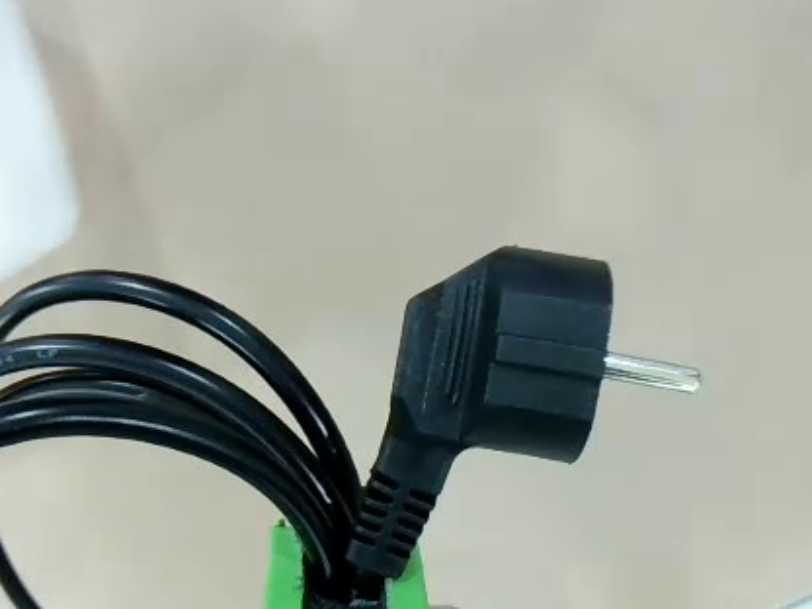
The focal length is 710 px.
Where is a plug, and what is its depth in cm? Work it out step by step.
Pixel: (502, 358)
Edge pixels: (417, 295), (515, 452)
Apparent size = √((515 − 417)² + (452 − 295)²) = 185 px
Actual size ≈ 3.0 cm
Depth = focal length × actual size ÷ apparent size = 710 × 3.0 ÷ 185 = 11.5 cm
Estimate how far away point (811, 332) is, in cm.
32.9
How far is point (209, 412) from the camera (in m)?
0.126
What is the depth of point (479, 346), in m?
0.107
